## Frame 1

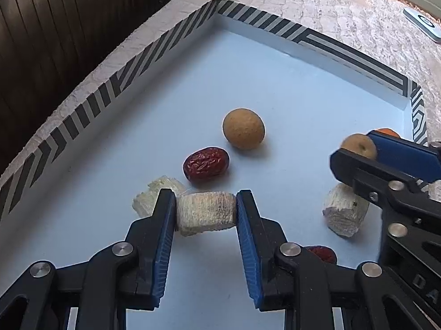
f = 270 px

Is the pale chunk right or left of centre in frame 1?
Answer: Right
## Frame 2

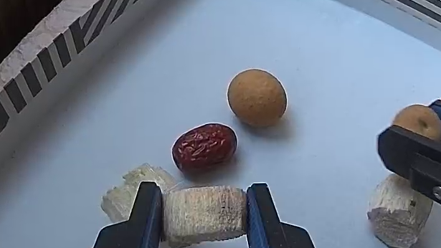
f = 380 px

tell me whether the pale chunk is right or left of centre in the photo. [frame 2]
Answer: Right
